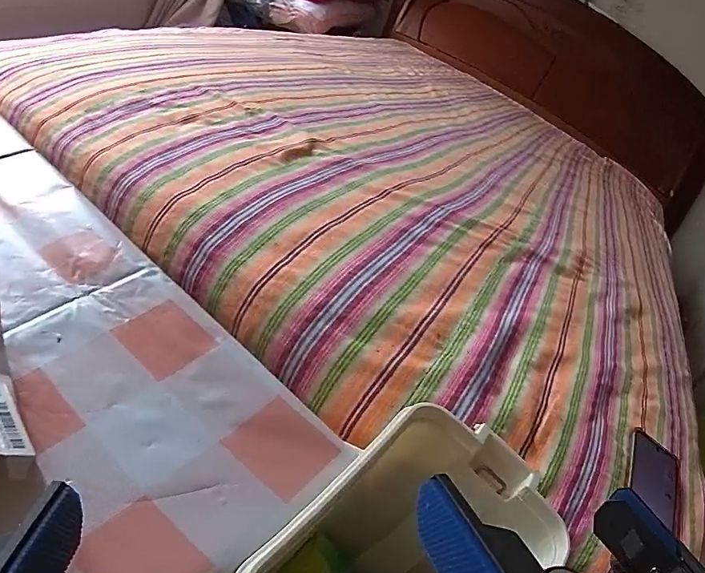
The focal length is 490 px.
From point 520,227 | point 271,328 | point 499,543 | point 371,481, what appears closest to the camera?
point 499,543

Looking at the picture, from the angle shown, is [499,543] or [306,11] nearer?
[499,543]

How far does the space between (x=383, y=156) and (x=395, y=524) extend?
528 mm

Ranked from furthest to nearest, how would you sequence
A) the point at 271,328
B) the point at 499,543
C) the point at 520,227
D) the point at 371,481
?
the point at 520,227, the point at 271,328, the point at 371,481, the point at 499,543

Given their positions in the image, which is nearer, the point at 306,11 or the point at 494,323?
the point at 494,323

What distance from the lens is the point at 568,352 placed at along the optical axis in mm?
491

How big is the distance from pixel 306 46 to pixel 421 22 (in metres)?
1.09

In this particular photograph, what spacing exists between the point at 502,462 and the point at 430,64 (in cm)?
189.4

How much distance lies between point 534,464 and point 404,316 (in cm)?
17.2

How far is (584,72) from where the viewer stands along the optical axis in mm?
1900

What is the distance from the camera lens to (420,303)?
464 millimetres

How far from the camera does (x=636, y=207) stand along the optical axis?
1505mm

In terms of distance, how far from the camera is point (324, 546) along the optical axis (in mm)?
420

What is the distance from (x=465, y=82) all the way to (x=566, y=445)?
1.75m

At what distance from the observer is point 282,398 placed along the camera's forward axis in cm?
31.5

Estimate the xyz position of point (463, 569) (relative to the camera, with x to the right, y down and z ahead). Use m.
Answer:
(0.026, 0.057, 0.090)

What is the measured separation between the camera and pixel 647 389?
0.52m

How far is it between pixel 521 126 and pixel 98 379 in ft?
5.48

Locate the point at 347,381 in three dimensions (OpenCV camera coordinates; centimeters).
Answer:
(-0.4, 7.8, 40.0)

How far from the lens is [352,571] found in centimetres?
42.4

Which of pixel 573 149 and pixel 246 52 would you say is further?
pixel 573 149

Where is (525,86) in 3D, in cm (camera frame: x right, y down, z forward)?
(81.7, -90.7, 201.6)

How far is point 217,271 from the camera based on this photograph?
44.6 centimetres
